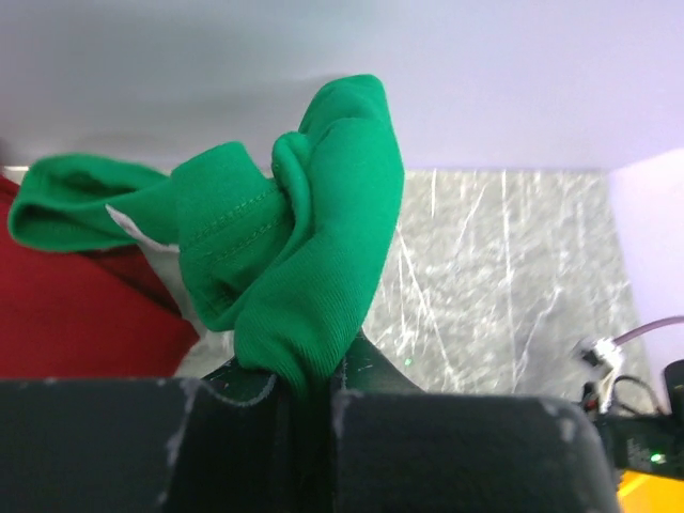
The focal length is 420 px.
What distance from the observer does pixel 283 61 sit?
242mm

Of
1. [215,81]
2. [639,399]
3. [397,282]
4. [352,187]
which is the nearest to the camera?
[352,187]

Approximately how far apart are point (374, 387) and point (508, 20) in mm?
248

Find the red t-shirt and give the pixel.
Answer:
[75,310]

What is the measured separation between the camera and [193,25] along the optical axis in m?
0.198

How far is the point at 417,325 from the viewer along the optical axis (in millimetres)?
488

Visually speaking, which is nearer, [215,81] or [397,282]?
[215,81]

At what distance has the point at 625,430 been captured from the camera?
43.3 cm

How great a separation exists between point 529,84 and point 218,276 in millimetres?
316

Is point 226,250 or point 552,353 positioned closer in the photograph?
point 226,250

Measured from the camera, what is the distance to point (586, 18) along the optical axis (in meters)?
0.256

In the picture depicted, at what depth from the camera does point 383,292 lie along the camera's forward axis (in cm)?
46.9

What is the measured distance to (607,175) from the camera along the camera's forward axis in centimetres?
81.9

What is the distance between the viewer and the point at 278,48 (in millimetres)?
229

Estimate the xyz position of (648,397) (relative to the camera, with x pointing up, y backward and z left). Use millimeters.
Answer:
(-255, -765, -570)

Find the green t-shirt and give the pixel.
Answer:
[311,236]

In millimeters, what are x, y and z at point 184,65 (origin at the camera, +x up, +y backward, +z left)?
(107, -229, 86)

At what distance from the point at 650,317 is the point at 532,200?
0.383 m

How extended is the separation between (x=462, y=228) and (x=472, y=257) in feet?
0.135
